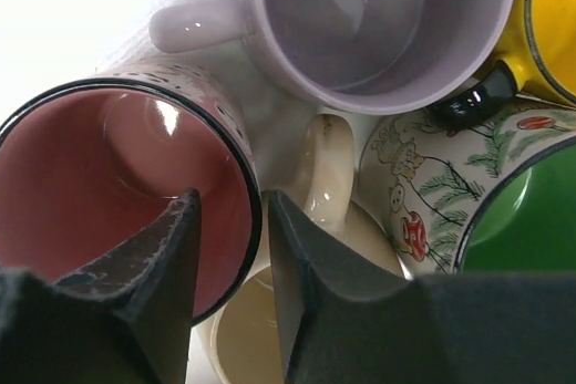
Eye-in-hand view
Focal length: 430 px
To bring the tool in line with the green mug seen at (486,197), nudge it right.
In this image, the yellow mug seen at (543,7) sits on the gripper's right.
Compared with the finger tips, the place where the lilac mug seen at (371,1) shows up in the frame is higher.
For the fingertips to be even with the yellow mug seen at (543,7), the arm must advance 118 mm.
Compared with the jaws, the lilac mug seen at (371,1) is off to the right.
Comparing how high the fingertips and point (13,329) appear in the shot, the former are higher.
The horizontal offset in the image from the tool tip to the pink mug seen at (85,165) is 72 mm left.
